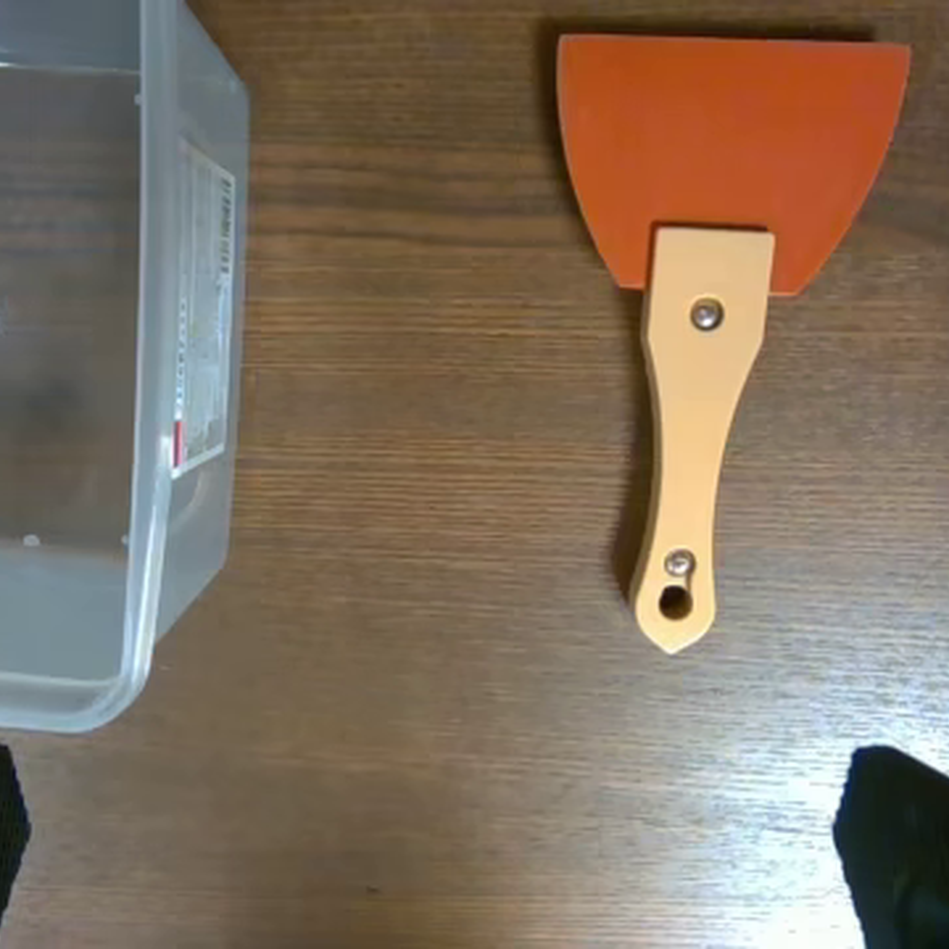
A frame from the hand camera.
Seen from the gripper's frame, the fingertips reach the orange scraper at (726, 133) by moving 0.087 metres right, 0.058 metres up and 0.194 metres forward.
